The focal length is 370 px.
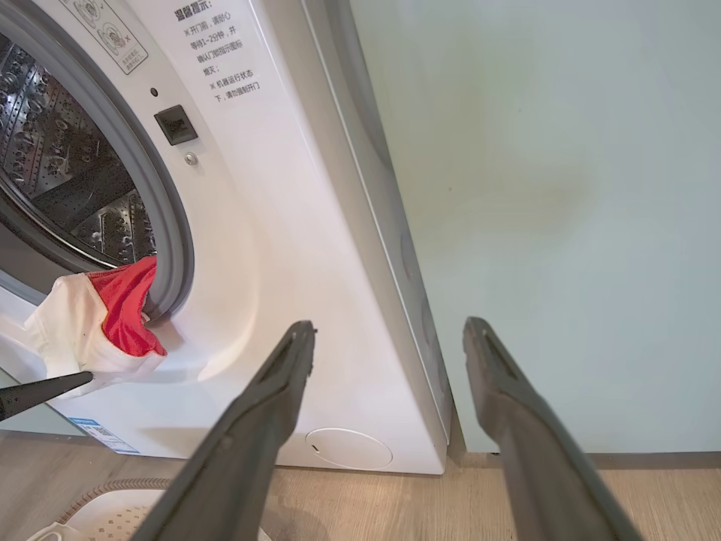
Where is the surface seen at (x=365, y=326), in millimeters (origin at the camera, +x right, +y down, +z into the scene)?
(5, 48, 306)

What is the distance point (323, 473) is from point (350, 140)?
0.502 metres

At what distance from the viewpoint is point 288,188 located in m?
0.240

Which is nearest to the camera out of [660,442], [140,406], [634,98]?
[634,98]

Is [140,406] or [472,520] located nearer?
[472,520]

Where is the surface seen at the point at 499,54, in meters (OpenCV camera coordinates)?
(0.069, -0.106, 0.173)

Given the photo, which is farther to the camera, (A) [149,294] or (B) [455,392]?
(A) [149,294]

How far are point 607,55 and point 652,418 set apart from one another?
0.329 meters

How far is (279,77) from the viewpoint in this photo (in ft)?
0.651

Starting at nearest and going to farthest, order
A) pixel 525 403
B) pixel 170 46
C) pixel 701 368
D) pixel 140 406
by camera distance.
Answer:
1. pixel 525 403
2. pixel 170 46
3. pixel 701 368
4. pixel 140 406

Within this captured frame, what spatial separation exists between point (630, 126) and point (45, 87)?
0.742 m

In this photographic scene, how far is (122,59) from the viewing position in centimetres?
23.1

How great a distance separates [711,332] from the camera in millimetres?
244

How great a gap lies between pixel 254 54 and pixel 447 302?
204 mm

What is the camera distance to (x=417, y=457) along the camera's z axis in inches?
17.26

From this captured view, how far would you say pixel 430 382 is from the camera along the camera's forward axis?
35.1cm

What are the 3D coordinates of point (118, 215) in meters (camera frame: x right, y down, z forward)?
(-0.402, -0.091, 0.624)

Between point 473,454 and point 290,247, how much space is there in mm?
410

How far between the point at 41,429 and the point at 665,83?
3.265 feet

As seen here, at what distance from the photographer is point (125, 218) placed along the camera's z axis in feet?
2.062

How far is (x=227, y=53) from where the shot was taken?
19.6 cm

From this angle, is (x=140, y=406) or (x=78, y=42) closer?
(x=78, y=42)

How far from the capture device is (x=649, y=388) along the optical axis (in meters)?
0.293
